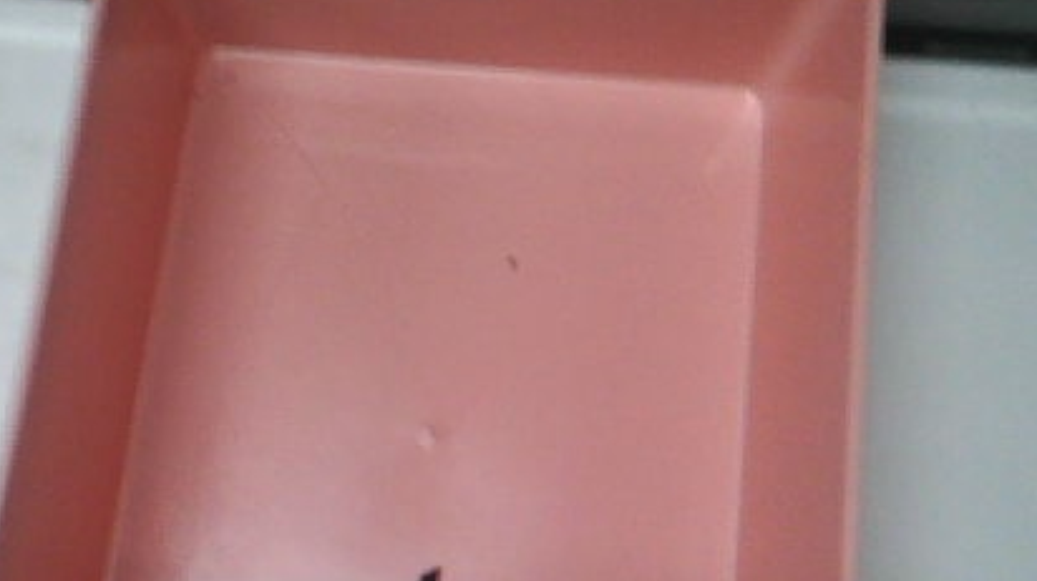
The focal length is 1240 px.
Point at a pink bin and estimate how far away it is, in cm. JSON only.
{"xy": [459, 255], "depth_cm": 46.1}
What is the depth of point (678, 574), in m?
0.433
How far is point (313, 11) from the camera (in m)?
0.445
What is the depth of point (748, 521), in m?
0.424
